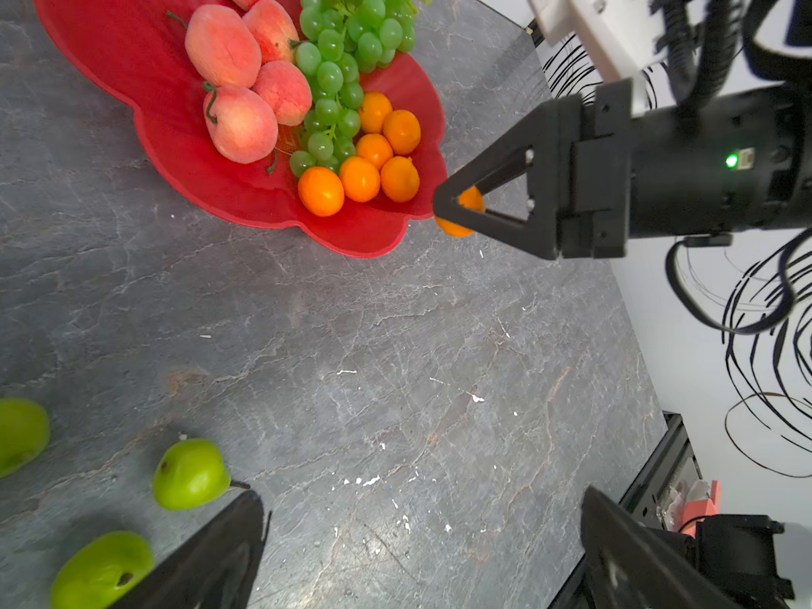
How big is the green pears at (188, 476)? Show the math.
Real span ≈ 3.0 cm
Edges: (175, 444), (200, 505)
Span in pixels = √((200 - 175)² + (505 - 444)²) = 66 px
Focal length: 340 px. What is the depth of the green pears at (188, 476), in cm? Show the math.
Distance = focal length · real span / span in pixels = 340 · 3.0 / 66 = 15.5 cm
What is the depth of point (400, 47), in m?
0.289
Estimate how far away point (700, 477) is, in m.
0.595
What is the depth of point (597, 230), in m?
0.146
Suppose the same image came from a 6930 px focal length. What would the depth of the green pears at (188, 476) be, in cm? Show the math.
Distance = focal length · real span / span in pixels = 6930 · 3.0 / 66 = 315.0 cm
